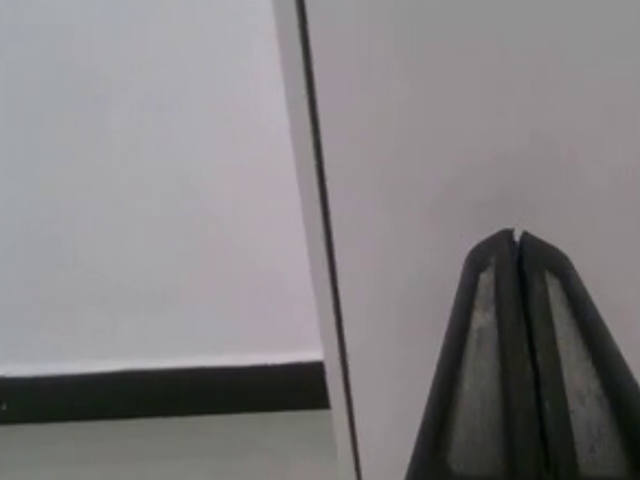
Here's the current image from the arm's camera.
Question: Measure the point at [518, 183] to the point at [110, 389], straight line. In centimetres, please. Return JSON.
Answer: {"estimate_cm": 57.8}

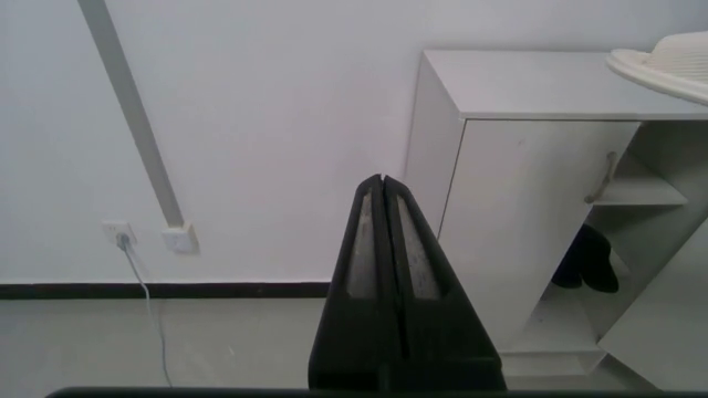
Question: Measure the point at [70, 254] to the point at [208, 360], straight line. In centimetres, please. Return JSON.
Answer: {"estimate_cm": 47.3}

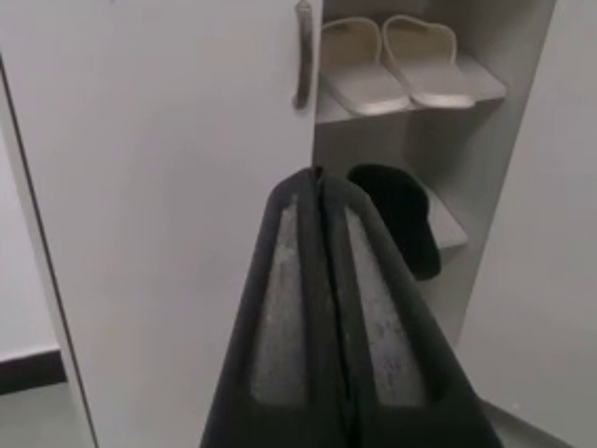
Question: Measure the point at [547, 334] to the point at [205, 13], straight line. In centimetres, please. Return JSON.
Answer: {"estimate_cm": 54.5}

